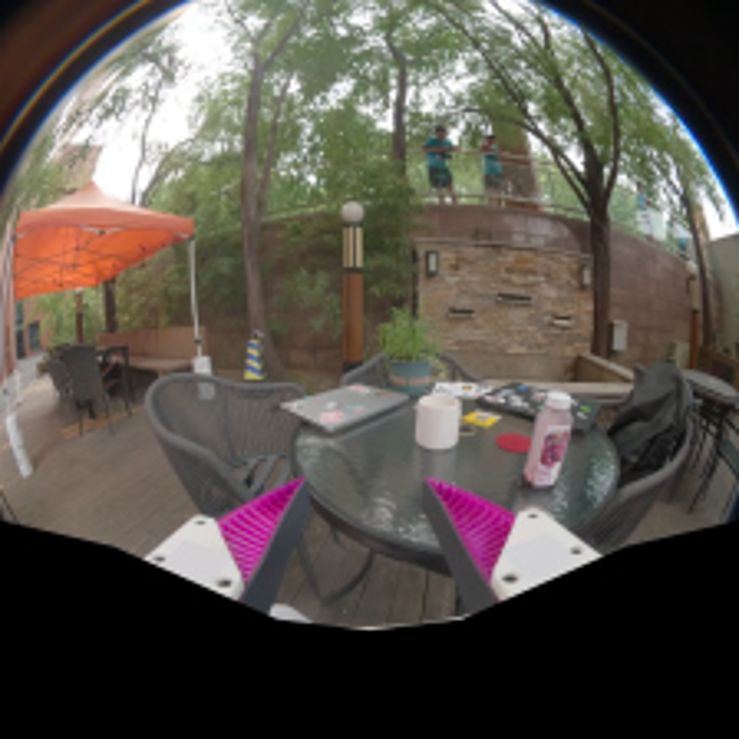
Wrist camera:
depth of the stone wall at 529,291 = 10.7 ft.
